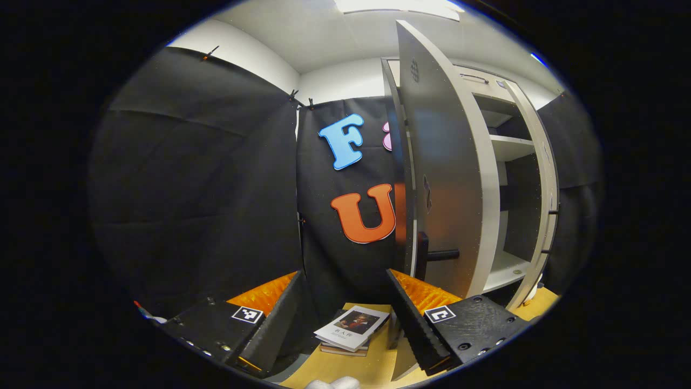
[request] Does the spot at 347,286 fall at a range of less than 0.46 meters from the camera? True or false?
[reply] false
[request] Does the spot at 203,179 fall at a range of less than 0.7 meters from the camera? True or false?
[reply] true
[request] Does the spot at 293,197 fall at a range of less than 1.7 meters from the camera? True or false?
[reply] true
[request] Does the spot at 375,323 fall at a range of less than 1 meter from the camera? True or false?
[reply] true
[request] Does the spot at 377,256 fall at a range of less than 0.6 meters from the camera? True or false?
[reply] false
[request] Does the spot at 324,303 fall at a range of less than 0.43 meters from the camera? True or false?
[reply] false
